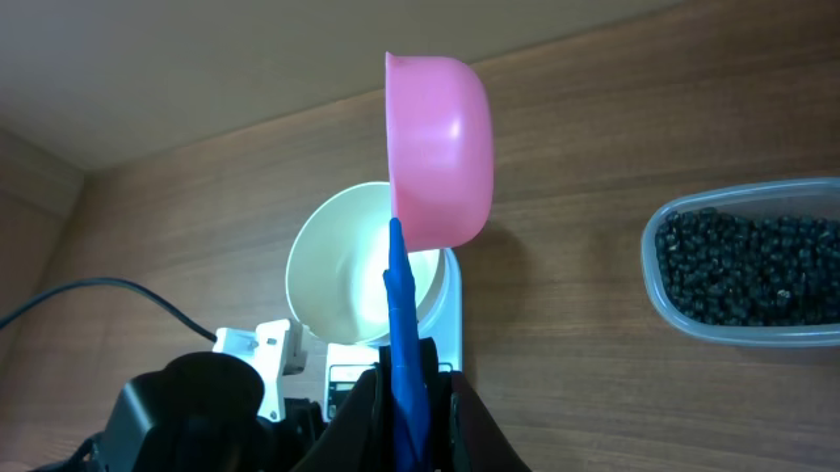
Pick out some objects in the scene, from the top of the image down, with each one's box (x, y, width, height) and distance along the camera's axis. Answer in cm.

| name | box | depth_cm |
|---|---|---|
| clear plastic container | [642, 178, 198, 169] | 31.5 |
| white bowl | [286, 182, 158, 163] | 47.6 |
| digital kitchen scale | [323, 249, 140, 172] | 45.7 |

